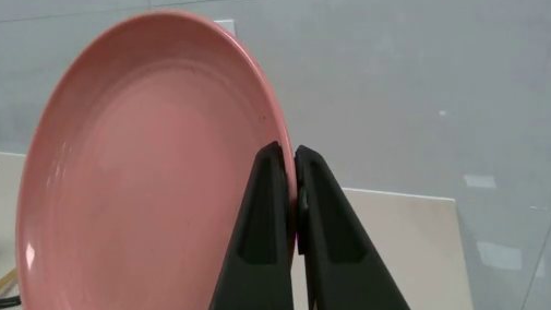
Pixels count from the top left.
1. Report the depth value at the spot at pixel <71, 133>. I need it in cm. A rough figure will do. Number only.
18
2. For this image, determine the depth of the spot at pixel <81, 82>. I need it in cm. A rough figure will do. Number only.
17
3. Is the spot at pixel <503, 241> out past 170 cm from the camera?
No.
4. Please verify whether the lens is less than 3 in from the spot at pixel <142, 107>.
No.
